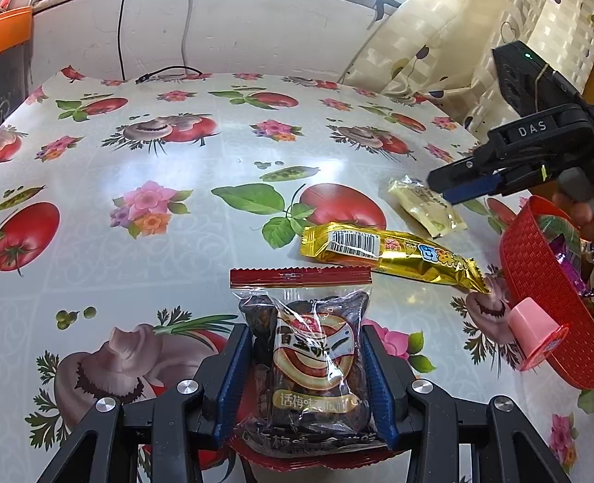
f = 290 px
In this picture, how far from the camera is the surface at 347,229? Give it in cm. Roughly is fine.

approx. 16 centimetres

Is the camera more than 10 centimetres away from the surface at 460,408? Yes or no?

no

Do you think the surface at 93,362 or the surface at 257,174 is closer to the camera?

the surface at 93,362

